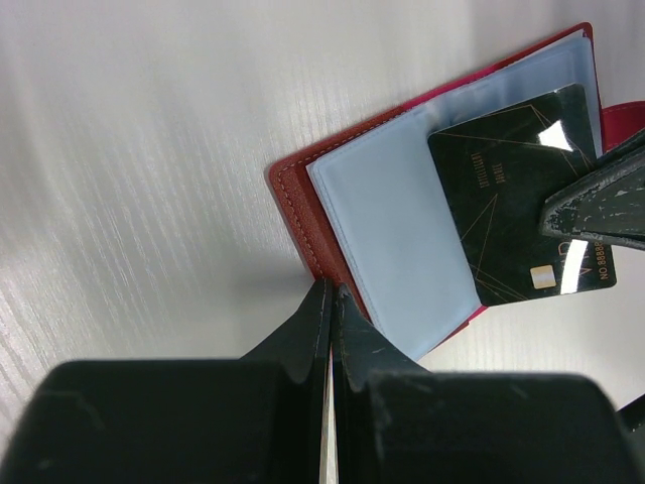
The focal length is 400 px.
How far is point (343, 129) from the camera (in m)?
0.143
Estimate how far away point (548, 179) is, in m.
0.151
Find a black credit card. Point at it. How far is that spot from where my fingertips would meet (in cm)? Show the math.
Where the fingertips would meet: pixel (330, 293), depth ≈ 14.9 cm
Black credit card: pixel (505, 160), depth ≈ 15.2 cm
Forward = object depth − fingertip depth = 15.2 − 14.9 = 0.3 cm
Right of the fingertips ≈ 6.8 cm
Down from the fingertips ≈ -5.1 cm
Straight-line distance = √(forward² + right² + down²) = √(0.3² + 6.8² + (-5.1)²) = 8.5 cm
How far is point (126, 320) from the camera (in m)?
0.128
